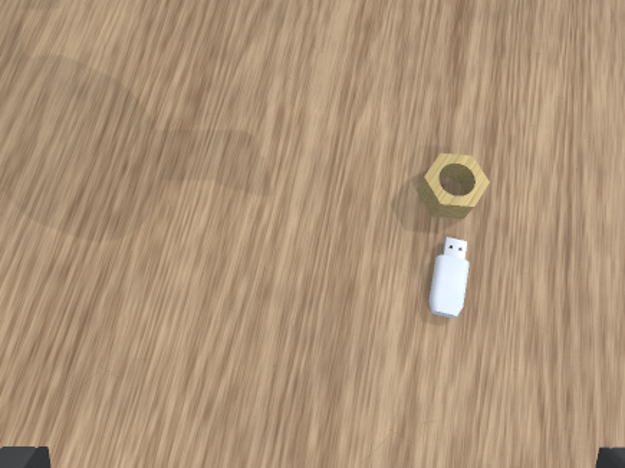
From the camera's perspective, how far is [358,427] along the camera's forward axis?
271 millimetres

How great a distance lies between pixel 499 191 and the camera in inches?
13.00

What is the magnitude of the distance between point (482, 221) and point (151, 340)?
19.9 centimetres

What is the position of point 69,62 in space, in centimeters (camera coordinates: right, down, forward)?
(-15.3, -10.8, 34.0)

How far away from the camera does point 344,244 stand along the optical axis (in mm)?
309

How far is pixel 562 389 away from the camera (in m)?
0.288

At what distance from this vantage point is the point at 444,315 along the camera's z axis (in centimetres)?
29.5

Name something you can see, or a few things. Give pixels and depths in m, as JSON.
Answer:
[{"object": "nut", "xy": [459, 172], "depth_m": 0.323}, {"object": "plug", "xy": [450, 279], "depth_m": 0.297}]

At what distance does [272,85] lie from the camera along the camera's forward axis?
0.346m

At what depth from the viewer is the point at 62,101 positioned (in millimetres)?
329

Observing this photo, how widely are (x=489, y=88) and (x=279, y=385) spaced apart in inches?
9.02

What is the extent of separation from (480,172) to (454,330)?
0.091 meters

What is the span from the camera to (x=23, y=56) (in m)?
0.339

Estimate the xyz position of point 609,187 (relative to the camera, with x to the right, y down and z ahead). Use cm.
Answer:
(17.7, -2.7, 33.8)
